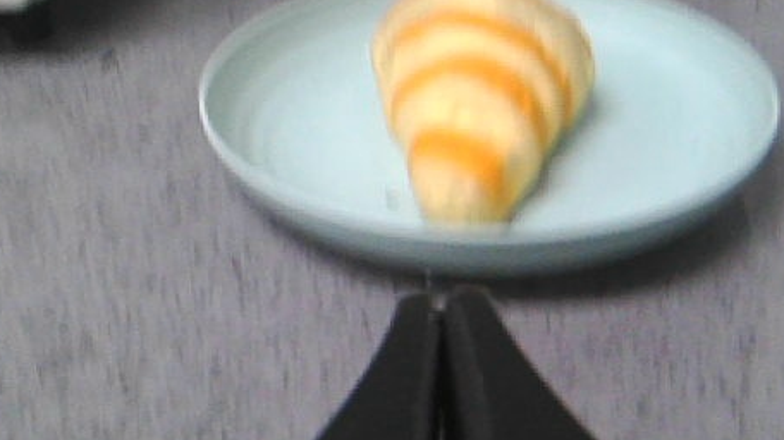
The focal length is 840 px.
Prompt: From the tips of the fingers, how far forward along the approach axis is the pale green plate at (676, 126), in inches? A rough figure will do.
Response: 8 inches.

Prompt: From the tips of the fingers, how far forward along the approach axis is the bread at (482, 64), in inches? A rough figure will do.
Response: 7 inches.

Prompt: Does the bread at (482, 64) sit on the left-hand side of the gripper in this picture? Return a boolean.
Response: False

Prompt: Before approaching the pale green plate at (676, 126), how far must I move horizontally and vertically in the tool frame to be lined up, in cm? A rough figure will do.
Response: Right 9 centimeters and down 4 centimeters.

